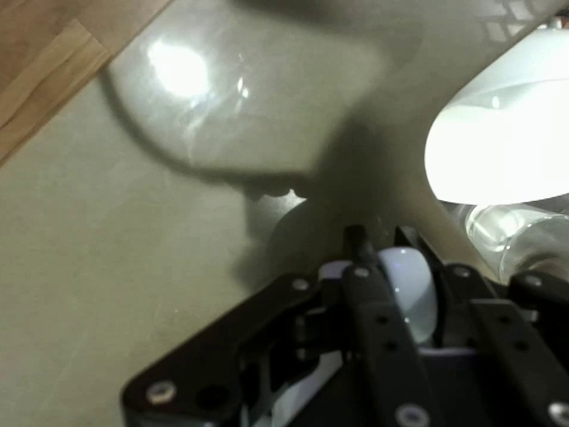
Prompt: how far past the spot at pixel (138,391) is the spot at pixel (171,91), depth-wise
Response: That's about 82 millimeters.

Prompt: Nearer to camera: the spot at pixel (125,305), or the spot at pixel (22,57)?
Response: The spot at pixel (125,305), by the look of it.

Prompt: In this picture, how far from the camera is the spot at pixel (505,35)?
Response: Somewhere near 163 millimeters.

